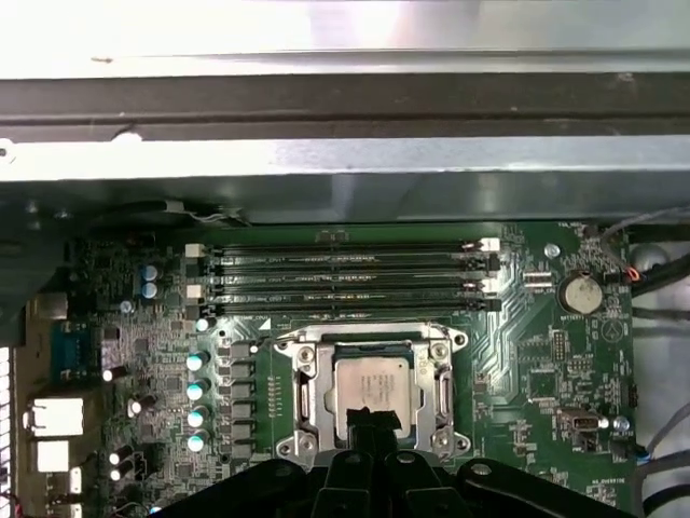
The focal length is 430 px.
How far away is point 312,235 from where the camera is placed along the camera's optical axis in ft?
0.745

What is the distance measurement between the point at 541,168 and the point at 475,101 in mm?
18

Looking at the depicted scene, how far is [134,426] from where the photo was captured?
0.734 feet

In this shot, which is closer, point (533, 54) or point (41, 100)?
point (41, 100)

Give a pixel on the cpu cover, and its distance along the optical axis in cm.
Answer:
(303, 391), 22.2 cm

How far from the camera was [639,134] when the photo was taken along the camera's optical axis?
0.081 m

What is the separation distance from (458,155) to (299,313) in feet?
0.520

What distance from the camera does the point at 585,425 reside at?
217mm

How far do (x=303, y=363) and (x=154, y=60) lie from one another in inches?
7.60

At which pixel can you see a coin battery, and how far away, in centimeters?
(580, 291), 22.5 centimeters

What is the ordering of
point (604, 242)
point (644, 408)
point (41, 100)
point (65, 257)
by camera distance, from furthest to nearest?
point (644, 408) → point (604, 242) → point (65, 257) → point (41, 100)

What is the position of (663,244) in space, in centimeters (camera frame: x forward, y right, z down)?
(24.8, 18.8, -1.2)

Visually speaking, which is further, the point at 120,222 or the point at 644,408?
the point at 644,408

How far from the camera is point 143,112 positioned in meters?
0.078

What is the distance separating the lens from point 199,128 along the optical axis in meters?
0.079

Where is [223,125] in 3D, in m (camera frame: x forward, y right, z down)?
(0.079, -0.023, -0.026)

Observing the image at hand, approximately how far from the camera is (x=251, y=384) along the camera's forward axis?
0.728ft

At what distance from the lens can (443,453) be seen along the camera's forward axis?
222 mm

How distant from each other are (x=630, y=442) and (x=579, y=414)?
35mm
